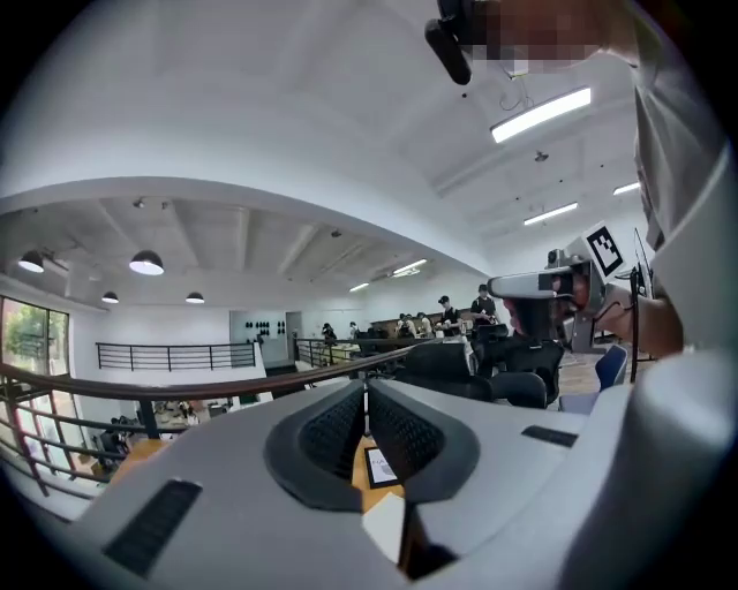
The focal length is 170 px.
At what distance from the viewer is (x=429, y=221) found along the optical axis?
224.0 cm

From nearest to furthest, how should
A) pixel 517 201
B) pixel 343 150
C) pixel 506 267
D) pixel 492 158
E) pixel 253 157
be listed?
pixel 253 157 → pixel 343 150 → pixel 492 158 → pixel 517 201 → pixel 506 267

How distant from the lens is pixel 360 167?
1.569 metres

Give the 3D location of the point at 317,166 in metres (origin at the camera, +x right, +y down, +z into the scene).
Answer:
(-0.403, -1.073, 1.222)

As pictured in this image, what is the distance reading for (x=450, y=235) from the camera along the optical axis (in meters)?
2.612

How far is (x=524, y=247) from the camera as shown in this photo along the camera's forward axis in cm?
358.8

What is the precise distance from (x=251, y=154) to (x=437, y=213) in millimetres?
2548

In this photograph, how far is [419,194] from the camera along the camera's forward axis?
2.259 meters

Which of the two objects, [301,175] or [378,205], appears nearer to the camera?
[301,175]

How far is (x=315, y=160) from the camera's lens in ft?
4.003

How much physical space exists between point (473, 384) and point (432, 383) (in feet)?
0.633

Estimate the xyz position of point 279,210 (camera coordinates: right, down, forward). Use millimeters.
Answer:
(-625, -617, 1107)

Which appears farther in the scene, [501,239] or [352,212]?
[501,239]

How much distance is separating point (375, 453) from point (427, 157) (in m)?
3.313

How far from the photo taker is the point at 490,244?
13.844 feet

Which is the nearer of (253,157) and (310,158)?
(253,157)

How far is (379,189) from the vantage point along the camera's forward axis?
1.683 m

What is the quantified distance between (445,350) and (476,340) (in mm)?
1264

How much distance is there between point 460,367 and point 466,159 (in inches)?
122.93

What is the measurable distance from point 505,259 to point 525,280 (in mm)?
5292

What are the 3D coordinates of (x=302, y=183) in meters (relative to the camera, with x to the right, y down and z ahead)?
(-0.461, -0.813, 1.094)

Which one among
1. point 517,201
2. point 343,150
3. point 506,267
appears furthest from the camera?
point 506,267

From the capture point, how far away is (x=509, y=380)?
2.958 feet
